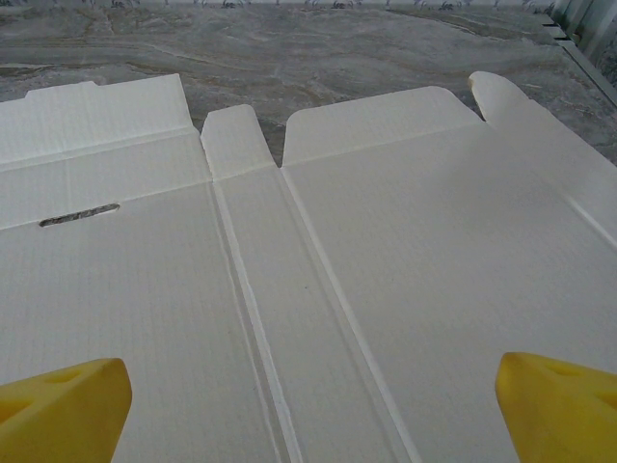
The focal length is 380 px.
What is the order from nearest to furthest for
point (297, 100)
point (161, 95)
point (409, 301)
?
1. point (409, 301)
2. point (161, 95)
3. point (297, 100)

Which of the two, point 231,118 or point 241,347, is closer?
point 241,347

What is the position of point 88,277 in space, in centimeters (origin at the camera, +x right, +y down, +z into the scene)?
(-10.4, 2.1, 17.5)

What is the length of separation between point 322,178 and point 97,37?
257 millimetres

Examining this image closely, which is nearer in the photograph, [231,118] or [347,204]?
[347,204]

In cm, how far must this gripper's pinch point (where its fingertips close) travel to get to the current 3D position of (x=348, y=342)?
6.6

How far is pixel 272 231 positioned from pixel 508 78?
22.9 cm

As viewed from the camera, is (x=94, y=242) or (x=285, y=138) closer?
(x=94, y=242)

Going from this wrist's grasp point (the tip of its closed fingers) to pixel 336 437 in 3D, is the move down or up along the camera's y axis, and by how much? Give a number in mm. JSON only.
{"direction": "down", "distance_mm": 39}

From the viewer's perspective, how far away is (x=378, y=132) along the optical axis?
0.243 m

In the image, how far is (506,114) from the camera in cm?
25.8

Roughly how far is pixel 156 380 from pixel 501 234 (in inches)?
6.89

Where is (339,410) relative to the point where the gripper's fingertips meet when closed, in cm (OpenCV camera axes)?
(1.0, 3.2, 4.7)

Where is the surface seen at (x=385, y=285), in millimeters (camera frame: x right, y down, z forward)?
(35, 25, 174)

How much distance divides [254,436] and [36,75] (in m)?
0.306

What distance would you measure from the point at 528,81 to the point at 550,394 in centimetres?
28.3

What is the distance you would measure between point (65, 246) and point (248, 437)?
0.130 metres

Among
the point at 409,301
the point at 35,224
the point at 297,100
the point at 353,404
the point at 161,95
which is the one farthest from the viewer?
the point at 297,100

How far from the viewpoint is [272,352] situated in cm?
15.4

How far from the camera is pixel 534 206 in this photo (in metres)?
0.205

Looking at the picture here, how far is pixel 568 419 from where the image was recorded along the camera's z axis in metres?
0.070

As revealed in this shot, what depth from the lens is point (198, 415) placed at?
0.139m

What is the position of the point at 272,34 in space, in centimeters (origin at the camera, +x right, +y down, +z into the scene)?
(-3.3, -17.3, 32.7)

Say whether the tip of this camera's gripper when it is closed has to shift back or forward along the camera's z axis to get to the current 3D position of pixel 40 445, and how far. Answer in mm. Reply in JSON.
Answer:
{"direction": "back", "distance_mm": 28}

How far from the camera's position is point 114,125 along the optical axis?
9.29 inches

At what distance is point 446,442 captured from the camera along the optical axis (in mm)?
134

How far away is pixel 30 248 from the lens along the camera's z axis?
0.185 meters
